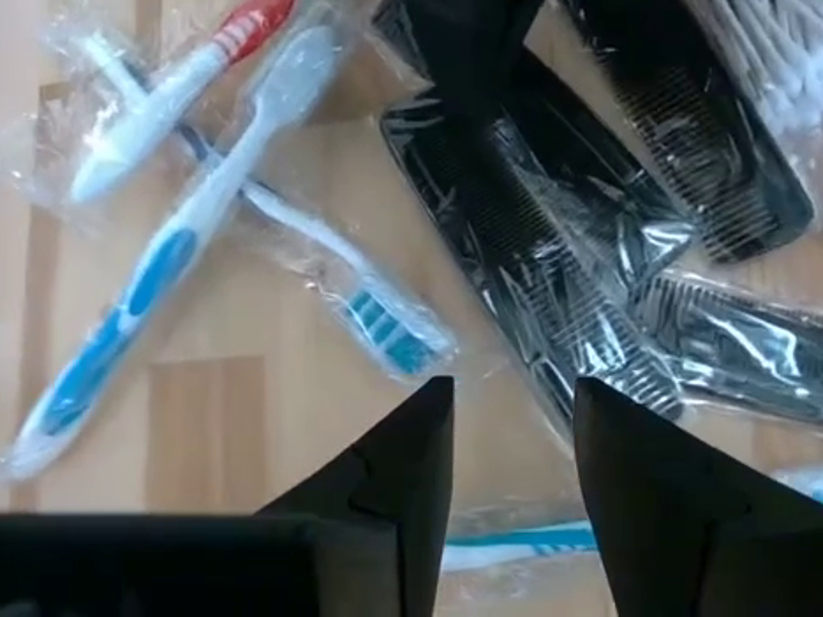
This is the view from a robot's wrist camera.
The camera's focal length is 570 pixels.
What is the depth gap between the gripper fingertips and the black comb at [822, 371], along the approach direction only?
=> roughly 44mm
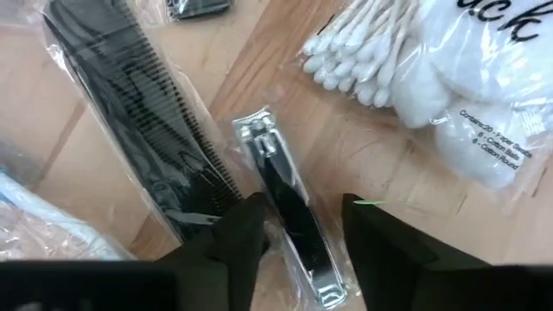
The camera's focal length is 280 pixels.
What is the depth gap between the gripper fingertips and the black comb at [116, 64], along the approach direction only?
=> roughly 14mm
